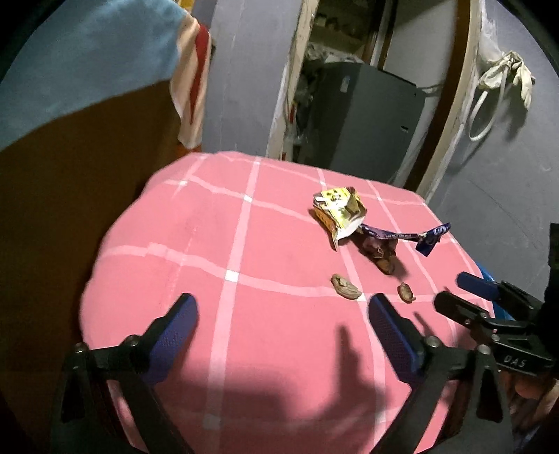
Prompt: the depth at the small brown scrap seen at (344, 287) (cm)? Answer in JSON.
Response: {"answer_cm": 16.3}

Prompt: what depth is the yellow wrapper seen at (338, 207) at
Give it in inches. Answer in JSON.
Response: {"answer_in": 9.1}

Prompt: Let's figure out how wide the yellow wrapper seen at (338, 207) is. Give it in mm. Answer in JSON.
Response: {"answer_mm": 47}

